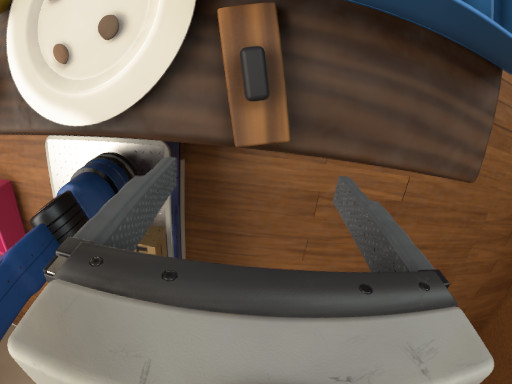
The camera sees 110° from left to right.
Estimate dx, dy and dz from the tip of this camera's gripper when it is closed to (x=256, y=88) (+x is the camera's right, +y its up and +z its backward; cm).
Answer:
(-0.1, 8.0, -0.9)

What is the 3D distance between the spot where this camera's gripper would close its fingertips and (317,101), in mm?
112

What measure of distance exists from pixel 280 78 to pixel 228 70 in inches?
1.93

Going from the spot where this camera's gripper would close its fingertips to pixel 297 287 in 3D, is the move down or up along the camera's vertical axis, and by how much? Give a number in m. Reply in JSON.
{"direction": "down", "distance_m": 0.037}

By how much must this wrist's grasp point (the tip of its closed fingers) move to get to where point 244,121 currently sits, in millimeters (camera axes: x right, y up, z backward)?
(-12, 58, -40)

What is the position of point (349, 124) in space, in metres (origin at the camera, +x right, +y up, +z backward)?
(0.099, 0.071, -0.263)

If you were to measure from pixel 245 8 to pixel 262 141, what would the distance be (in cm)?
13.1

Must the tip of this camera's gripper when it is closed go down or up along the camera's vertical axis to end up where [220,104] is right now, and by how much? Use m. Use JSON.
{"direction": "up", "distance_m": 0.078}

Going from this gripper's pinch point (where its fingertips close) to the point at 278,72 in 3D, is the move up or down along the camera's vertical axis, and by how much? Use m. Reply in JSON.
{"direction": "up", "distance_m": 0.102}

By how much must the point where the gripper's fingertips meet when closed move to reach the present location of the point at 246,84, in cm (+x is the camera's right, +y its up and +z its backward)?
(-0.9, 8.3, -0.8)

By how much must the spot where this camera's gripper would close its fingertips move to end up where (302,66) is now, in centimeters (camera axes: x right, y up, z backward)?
(4.5, 11.4, -3.1)

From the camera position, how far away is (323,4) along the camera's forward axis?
0.211m

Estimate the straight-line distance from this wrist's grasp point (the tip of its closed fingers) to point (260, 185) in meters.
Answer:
0.940

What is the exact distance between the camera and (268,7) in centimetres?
20.3

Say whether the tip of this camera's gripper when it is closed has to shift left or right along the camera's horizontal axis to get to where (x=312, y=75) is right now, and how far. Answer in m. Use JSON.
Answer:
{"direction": "right", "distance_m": 0.055}

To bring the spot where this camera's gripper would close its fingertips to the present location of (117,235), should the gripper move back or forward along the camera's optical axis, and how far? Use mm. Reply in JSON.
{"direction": "back", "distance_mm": 103}

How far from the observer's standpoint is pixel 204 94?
0.250 metres

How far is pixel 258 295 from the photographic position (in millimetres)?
68

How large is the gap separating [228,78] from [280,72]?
0.160ft

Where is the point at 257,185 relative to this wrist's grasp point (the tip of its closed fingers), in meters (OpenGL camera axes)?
(0.005, 0.019, -0.939)
